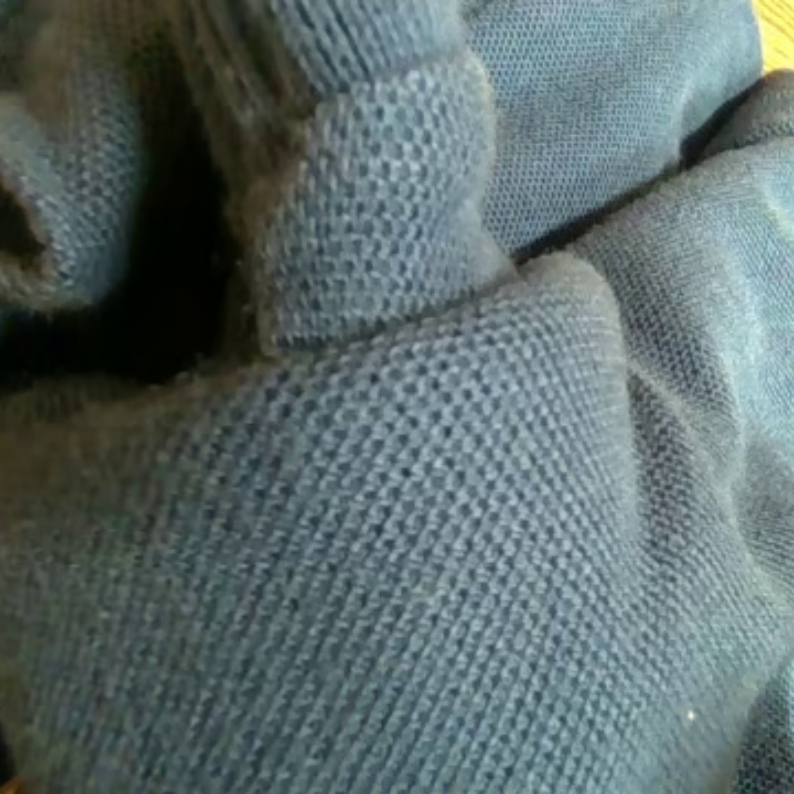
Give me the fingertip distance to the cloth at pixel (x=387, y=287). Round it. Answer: 2 inches
